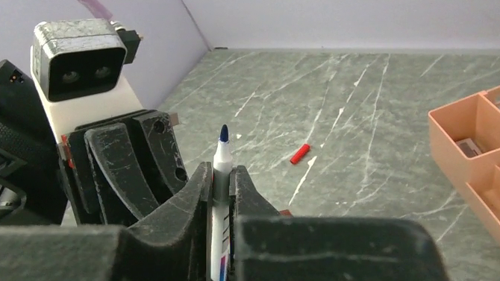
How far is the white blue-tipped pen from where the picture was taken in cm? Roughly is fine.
14cm.
